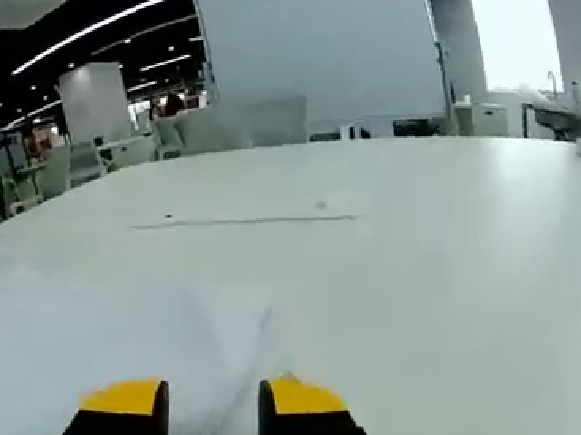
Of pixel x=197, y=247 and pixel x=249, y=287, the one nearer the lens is pixel x=249, y=287.
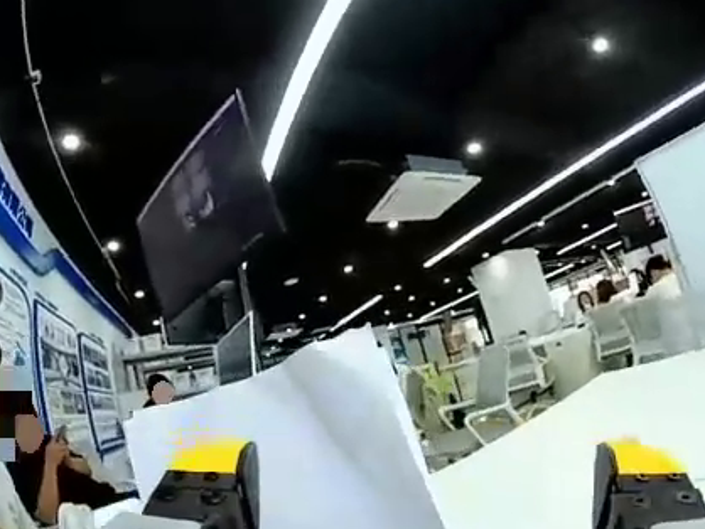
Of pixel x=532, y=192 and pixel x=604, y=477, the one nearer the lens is pixel x=604, y=477.
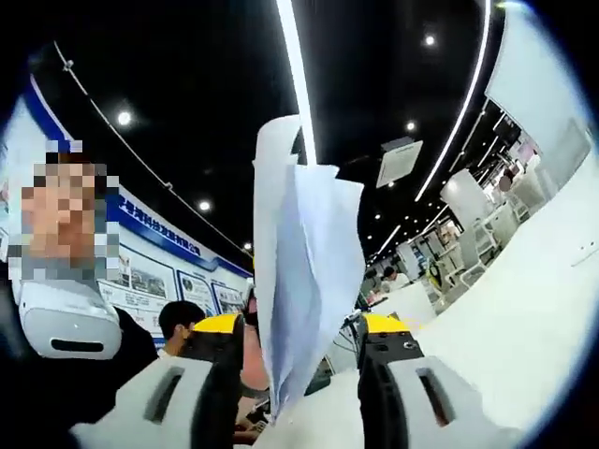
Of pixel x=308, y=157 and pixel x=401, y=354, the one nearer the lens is pixel x=401, y=354.
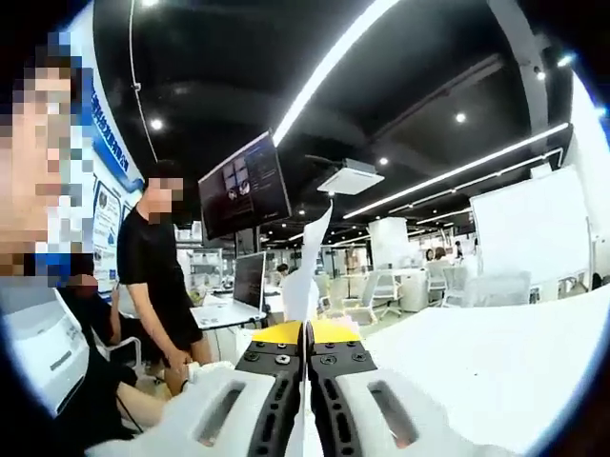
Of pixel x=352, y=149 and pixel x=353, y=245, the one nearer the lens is pixel x=352, y=149.
